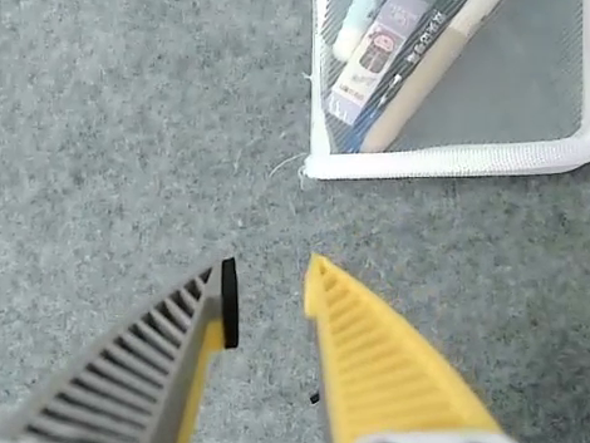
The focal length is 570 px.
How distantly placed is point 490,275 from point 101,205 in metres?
0.182

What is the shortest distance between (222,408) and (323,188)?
11.3 cm

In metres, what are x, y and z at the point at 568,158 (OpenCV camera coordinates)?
(0.117, -0.027, 0.255)

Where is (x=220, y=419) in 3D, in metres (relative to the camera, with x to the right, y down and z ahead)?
(-0.035, 0.093, 0.274)

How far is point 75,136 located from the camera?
0.868 ft

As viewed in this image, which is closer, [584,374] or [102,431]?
[102,431]

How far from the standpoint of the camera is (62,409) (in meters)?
0.084

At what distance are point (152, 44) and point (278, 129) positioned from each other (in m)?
0.071

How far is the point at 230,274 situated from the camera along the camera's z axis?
0.425 ft

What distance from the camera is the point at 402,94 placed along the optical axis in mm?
259

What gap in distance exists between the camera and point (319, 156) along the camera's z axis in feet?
0.859

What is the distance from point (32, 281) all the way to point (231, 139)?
11.9 cm

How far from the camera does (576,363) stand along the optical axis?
0.268 metres

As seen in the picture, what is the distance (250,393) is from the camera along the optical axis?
0.894 ft

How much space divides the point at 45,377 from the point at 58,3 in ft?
0.590

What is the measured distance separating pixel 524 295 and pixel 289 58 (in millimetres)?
150

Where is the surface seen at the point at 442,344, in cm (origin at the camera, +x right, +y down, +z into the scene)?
(6.6, 5.5, 26.8)

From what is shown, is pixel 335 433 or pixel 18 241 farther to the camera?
pixel 18 241

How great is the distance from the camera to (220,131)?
26.3 cm

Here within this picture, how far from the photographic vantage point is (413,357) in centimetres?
10.4
